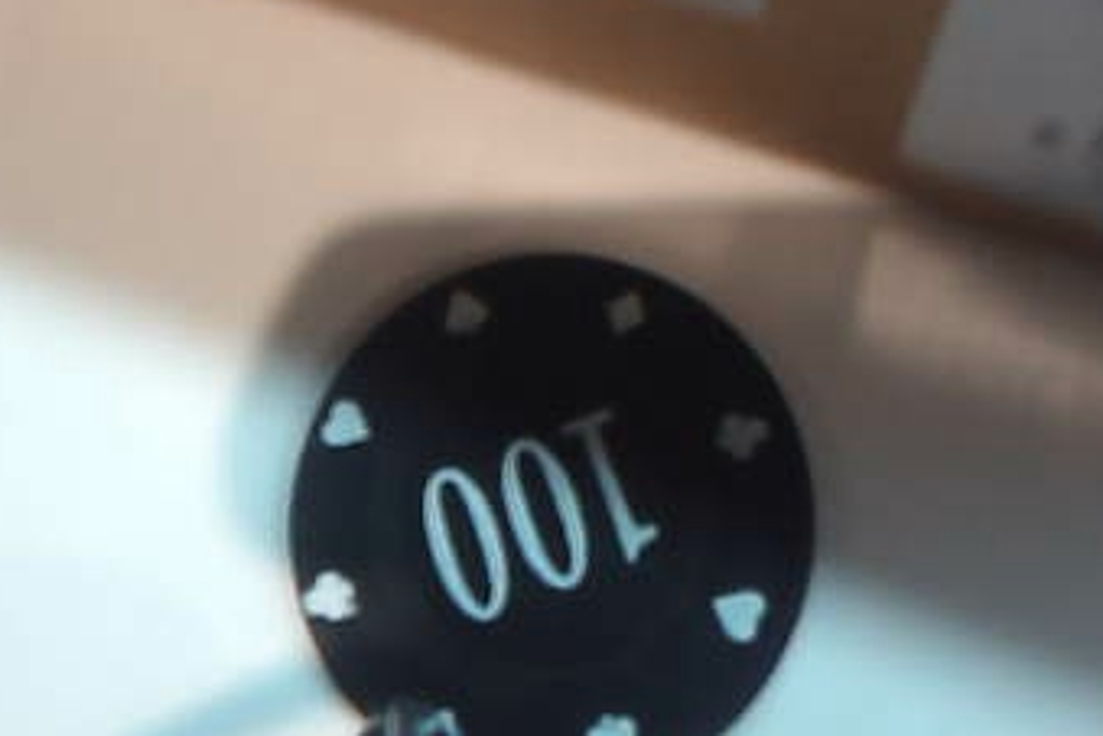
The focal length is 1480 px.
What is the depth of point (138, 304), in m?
0.117
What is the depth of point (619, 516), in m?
0.107
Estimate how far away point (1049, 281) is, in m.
0.109
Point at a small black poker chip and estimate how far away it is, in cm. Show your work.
Position in the image: (558, 490)
Edge pixels: (340, 375), (774, 668)
Size in pixels = √((774 − 340)² + (668 − 375)²) = 524 px
True size ≈ 3.8 cm
Distance = focal length × true size / size in pixels = 1480 × 3.8 / 524 = 10.7 cm
